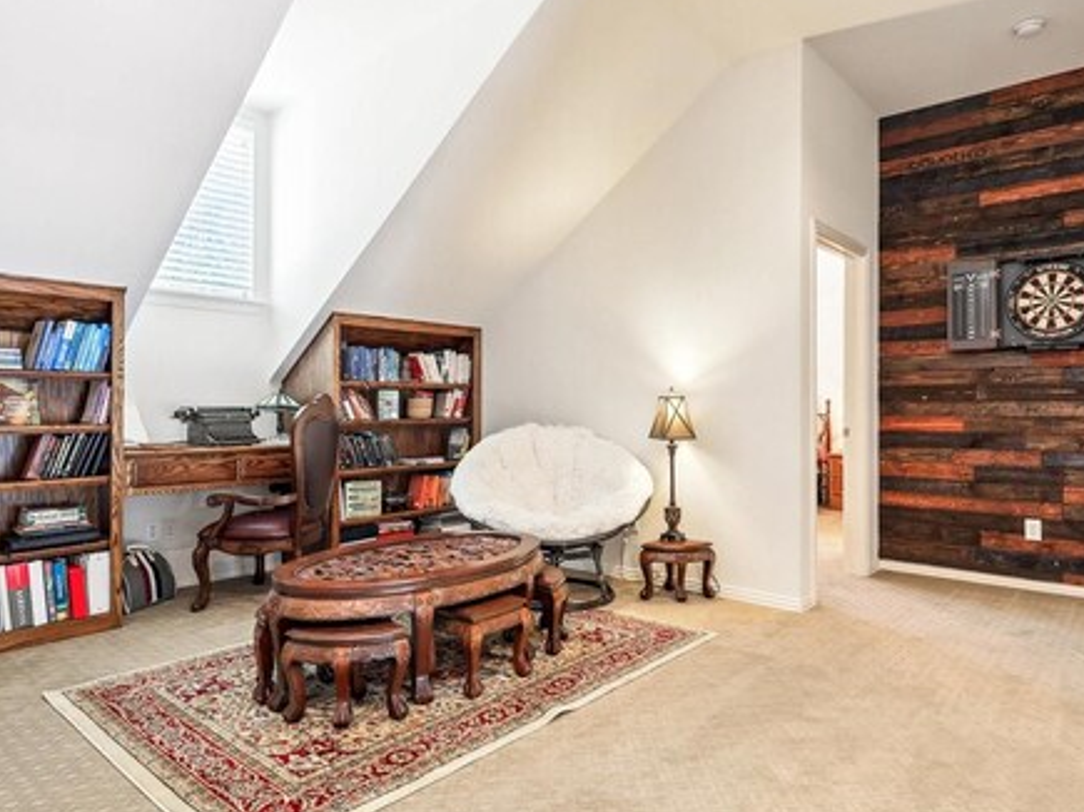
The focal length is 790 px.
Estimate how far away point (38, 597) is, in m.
3.441
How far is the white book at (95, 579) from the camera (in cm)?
361.9
